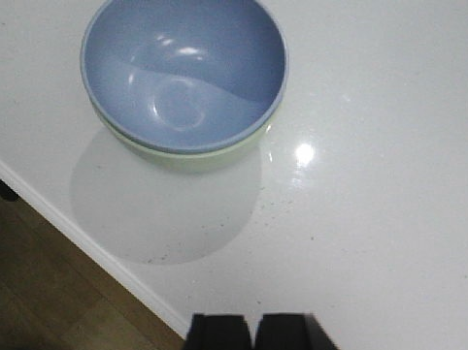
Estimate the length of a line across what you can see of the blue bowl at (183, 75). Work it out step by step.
Physical span ≈ 13.2 cm
Opposite edges: (83, 77), (285, 77)
Span in the image = 285 − 83 = 202 px
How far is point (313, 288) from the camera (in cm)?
33.0
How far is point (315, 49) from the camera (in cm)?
42.0
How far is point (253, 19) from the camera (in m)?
0.340
